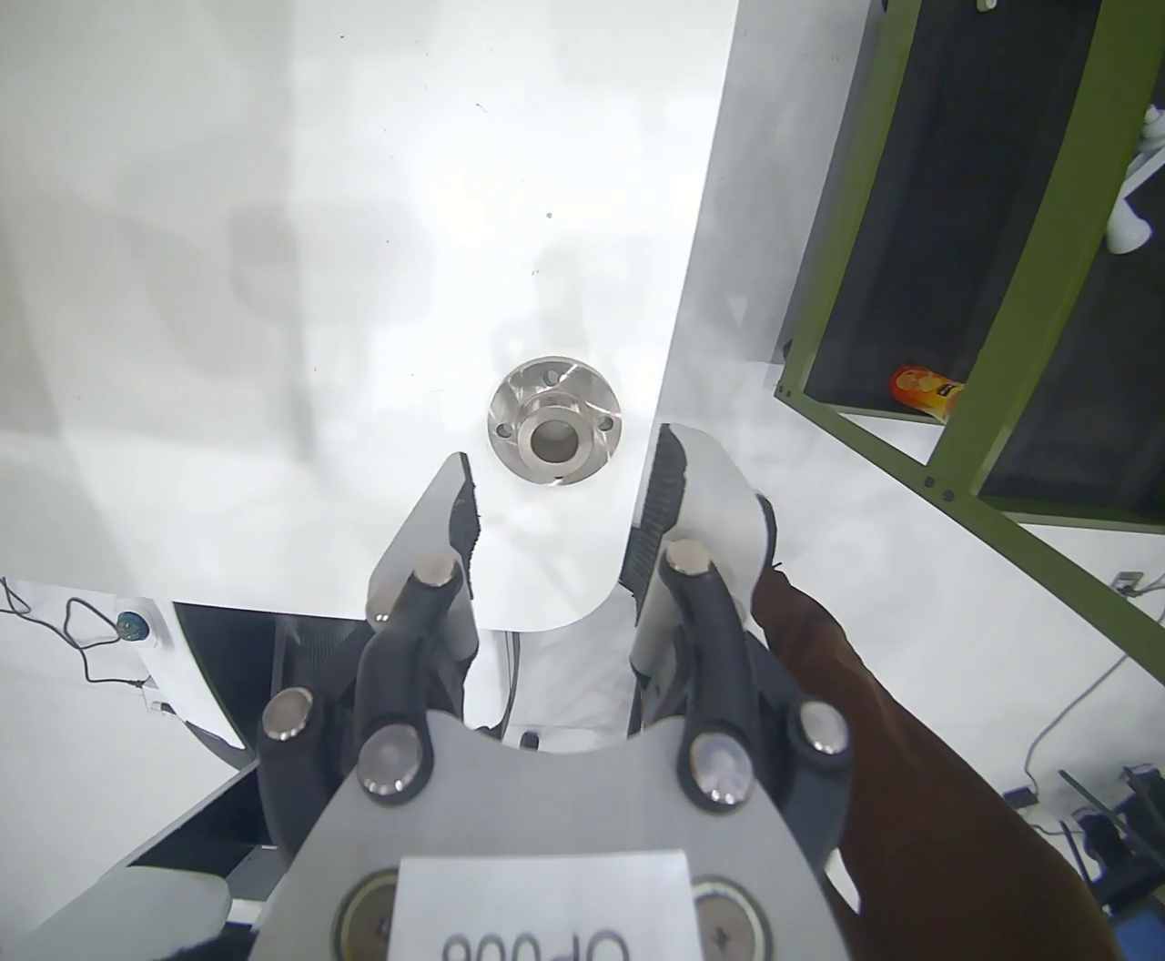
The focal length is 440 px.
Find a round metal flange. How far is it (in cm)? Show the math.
Pixel: (556, 421)
Edges: (488, 420), (621, 420)
Span in the image = 621 - 488 = 133 px
Physical span: about 5.5 cm
Distance from the camera = focal length * physical span / span in the image = 440 * 5.5 / 133 = 18.2 cm
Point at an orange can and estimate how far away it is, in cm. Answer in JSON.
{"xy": [920, 389], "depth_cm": 64.2}
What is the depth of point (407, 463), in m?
0.199
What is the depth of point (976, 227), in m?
0.592
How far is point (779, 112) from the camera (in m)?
0.621
